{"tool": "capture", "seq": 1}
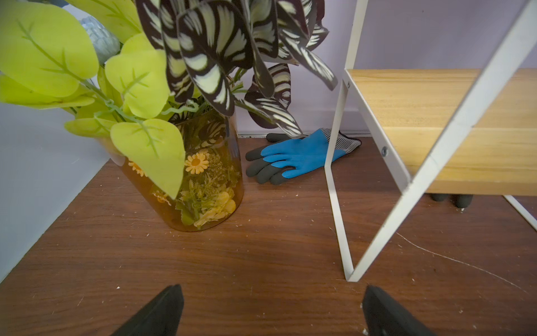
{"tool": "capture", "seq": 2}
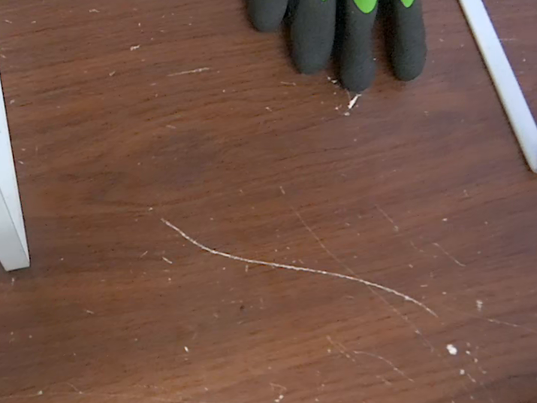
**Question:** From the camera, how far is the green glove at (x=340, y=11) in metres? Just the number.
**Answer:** 0.319

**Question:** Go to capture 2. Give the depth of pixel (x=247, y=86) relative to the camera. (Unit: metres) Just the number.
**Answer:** 0.302

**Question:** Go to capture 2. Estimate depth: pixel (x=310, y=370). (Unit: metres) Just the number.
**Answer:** 0.251

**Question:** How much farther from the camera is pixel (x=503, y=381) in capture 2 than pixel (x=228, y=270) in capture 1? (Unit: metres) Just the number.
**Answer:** 0.047

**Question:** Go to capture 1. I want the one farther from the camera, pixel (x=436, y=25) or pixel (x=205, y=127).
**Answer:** pixel (x=436, y=25)

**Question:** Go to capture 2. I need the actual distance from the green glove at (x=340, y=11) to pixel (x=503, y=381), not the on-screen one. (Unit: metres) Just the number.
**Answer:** 0.196

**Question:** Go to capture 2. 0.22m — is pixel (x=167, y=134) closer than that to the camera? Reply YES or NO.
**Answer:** NO

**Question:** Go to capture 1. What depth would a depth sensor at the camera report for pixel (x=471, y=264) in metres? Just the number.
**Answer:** 0.234

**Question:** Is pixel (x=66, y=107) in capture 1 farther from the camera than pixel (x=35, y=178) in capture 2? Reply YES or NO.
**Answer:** NO

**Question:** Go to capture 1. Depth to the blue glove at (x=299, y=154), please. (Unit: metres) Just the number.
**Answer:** 0.360

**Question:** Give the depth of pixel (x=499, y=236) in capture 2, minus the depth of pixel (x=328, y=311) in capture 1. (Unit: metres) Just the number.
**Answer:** 0.113

